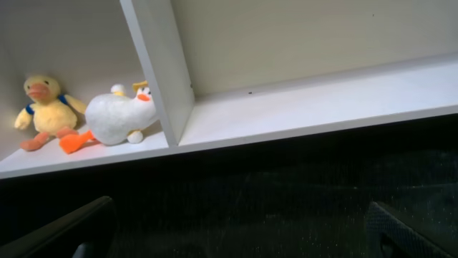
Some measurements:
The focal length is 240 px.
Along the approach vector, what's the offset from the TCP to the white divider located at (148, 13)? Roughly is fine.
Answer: 0.24 m
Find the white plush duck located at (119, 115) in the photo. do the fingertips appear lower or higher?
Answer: Lower
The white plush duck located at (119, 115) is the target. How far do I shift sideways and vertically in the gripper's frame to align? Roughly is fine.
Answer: Left 0.16 m; down 0.06 m
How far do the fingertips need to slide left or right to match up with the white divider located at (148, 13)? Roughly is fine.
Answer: Left 0.10 m
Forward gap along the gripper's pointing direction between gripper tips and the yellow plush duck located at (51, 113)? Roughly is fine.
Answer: 0.30 m
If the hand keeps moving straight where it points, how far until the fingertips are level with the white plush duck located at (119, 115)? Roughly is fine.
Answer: 0.23 m
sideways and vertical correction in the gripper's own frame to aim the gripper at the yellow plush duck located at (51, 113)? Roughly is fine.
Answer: Left 0.32 m; down 0.09 m
